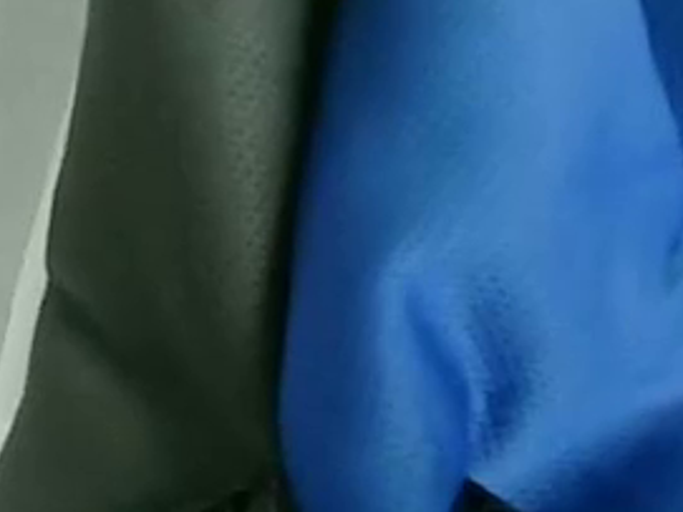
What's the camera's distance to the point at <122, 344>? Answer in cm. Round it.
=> About 14 centimetres.
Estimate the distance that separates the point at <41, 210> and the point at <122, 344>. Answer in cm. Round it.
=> About 3 centimetres.
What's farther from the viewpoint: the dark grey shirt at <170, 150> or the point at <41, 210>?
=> The point at <41, 210>.
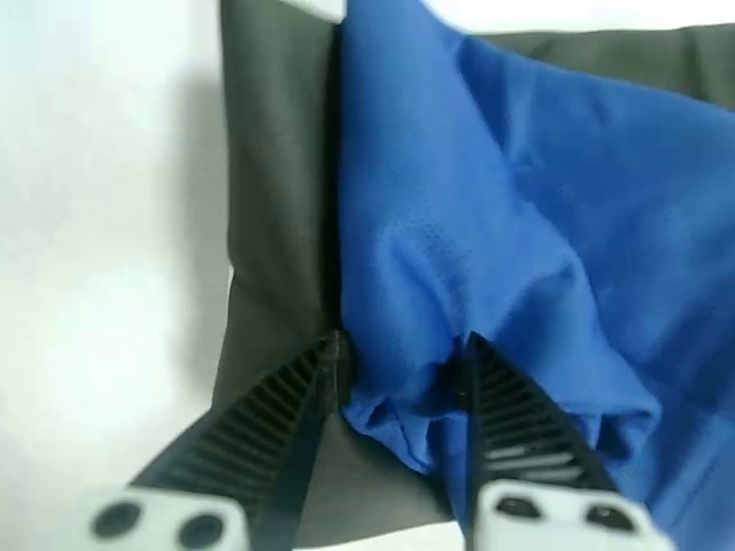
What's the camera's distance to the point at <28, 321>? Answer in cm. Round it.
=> About 17 centimetres.
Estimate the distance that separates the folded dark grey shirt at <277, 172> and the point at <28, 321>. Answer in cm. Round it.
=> About 10 centimetres.
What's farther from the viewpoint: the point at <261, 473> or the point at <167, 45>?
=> The point at <167, 45>.
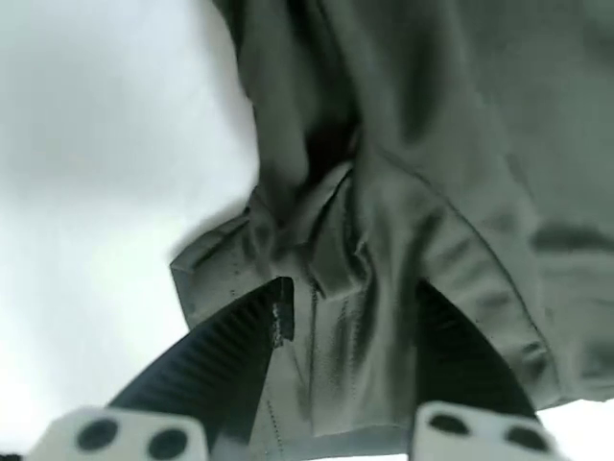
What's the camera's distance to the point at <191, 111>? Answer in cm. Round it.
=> About 14 centimetres.
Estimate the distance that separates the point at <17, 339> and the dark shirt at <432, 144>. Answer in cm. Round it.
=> About 18 centimetres.
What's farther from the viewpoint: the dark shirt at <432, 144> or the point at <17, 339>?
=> The point at <17, 339>.
